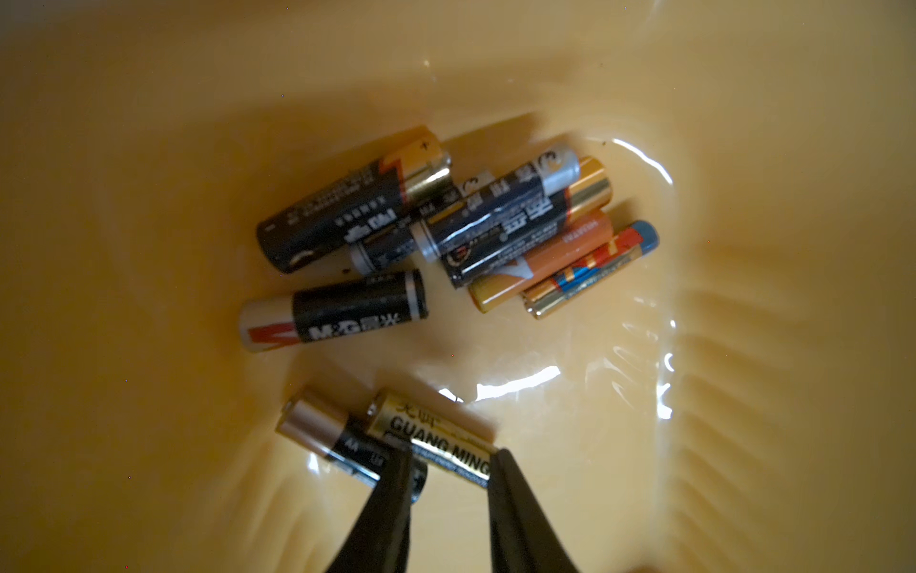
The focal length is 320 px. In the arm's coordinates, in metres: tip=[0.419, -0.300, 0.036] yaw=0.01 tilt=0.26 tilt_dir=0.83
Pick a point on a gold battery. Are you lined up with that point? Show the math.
Gold battery: pixel (443, 442)
Going straight down, the gripper lands at: (447, 431)
Gap right in the picture ≈ -0.002 m
Gap up in the picture ≈ -0.004 m
Picture right, in the arm's axes = (cos(yaw), sin(yaw)) = (cos(0.01), sin(0.01)) = (1.000, 0.010)
Picture up, in the arm's axes = (-sin(yaw), cos(yaw)) = (-0.010, 1.000)
Move = gap right · picture right + gap up · picture up = -0.002 · (1.000, 0.010) + (-0.004) · (-0.010, 1.000) = (-0.002, -0.004) m
Goal = tip + move = (0.419, -0.300) + (-0.002, -0.004) = (0.417, -0.304) m
Distance to move = √((-0.002)² + (-0.004)²) = 0.004 m
Lined up (within 0.02 m)? 0.004 < 0.02, so yes
